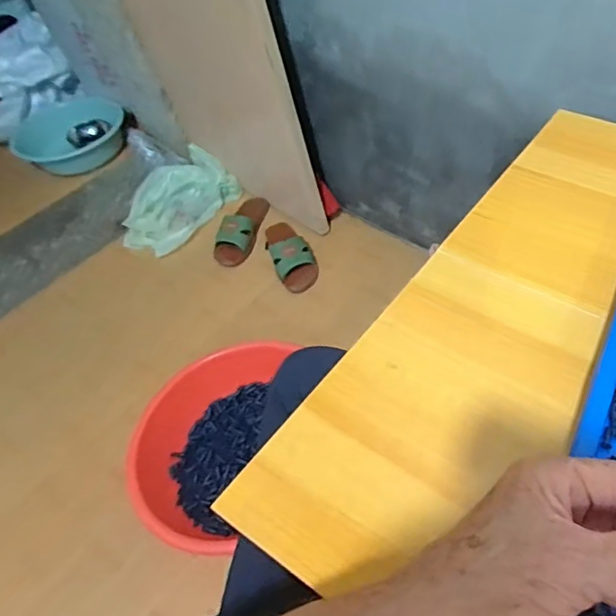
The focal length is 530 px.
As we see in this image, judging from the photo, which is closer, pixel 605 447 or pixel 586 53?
pixel 605 447

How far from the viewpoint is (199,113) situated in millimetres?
1364

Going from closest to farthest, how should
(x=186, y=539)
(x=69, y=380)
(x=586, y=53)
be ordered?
(x=586, y=53)
(x=186, y=539)
(x=69, y=380)

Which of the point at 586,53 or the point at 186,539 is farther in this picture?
the point at 186,539

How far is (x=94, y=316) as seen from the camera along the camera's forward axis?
1181 mm

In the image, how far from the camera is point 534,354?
0.402 metres

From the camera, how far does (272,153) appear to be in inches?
46.91

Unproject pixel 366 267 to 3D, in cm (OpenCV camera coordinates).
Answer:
(14.5, -9.5, 121.3)

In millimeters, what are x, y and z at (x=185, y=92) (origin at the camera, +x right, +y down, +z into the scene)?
(-273, -515, 1341)

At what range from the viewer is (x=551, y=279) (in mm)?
455

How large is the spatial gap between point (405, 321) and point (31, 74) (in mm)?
1631

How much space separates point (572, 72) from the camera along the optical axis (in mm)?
639

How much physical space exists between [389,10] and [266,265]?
63.3cm

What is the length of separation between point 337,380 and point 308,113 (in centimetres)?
85.9

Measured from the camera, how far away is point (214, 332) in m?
1.192

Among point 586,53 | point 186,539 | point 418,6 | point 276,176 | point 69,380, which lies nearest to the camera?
point 586,53

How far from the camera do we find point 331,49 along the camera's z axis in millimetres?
961

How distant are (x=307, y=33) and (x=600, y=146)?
2.166 feet

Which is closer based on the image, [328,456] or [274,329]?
[328,456]

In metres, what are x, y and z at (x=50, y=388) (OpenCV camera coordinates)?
(-0.464, 0.152, 1.115)

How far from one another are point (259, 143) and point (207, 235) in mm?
248

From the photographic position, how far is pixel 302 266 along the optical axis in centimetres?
119.7

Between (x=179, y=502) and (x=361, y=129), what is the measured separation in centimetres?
73.0
